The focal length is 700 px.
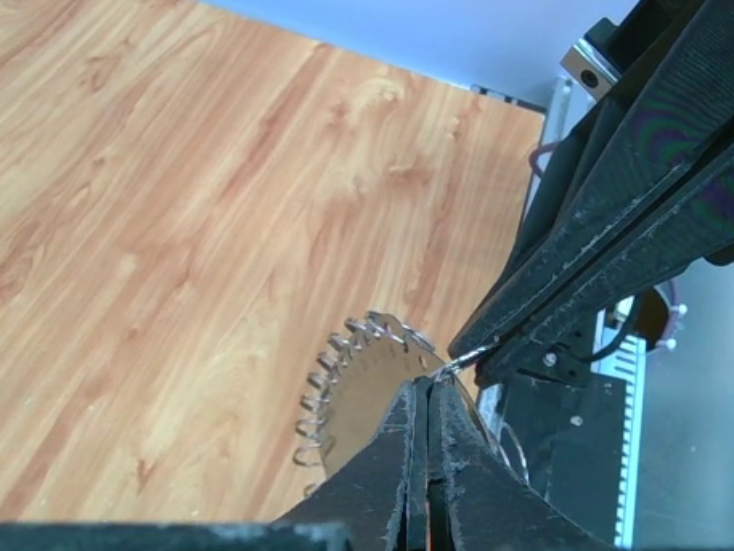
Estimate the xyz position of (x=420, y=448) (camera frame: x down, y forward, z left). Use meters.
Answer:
(0.027, 0.105, -0.008)

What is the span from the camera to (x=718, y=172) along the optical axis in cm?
13.5

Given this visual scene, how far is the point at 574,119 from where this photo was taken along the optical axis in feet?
2.46

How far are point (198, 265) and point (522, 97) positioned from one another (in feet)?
1.49

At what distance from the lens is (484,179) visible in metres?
0.68

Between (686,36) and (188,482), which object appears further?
(188,482)

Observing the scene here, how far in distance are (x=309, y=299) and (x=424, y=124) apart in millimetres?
255

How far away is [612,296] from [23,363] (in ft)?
1.52

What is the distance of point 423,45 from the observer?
82.3 centimetres

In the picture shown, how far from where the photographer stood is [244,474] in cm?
47.3

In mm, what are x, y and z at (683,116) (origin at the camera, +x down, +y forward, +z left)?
(-32, 135, -63)

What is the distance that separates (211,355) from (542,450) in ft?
0.84

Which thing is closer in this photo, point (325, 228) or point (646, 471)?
point (646, 471)

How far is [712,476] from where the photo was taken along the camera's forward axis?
508mm

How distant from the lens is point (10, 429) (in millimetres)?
474

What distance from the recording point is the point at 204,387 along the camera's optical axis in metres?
0.51

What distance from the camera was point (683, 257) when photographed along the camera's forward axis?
5.68 inches

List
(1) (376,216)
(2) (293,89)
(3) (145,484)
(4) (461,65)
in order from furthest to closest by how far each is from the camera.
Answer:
(4) (461,65), (2) (293,89), (1) (376,216), (3) (145,484)

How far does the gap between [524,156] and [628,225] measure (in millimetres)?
586

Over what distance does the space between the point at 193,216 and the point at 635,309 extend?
375 millimetres

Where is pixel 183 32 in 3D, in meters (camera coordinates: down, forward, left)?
(-0.251, 0.758, 0.188)

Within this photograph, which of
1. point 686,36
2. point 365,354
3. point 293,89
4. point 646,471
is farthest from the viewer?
point 293,89

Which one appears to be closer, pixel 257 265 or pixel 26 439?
pixel 26 439
